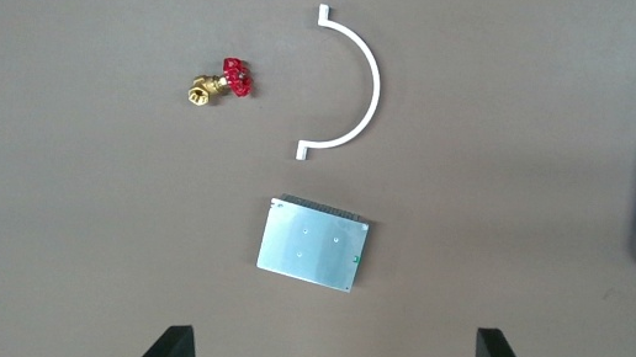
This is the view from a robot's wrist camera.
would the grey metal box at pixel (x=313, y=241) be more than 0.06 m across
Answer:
yes
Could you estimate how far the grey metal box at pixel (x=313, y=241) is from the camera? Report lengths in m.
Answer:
0.628 m
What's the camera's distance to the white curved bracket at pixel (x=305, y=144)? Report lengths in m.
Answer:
0.619 m
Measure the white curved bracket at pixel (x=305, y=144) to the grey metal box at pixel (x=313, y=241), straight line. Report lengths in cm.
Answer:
12.8 cm
